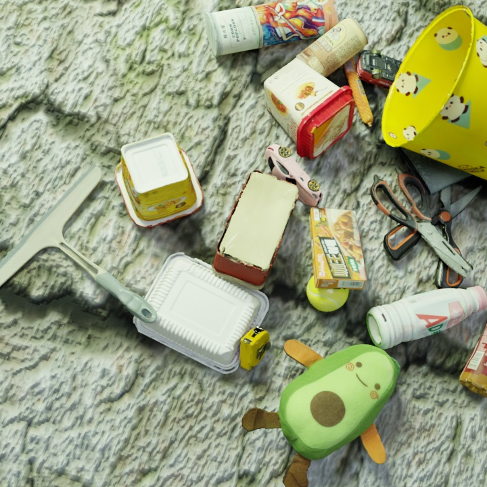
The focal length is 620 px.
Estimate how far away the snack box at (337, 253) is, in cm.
96.6
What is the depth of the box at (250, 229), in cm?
93.3
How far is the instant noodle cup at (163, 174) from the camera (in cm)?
92.0
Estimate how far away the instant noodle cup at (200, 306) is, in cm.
92.2
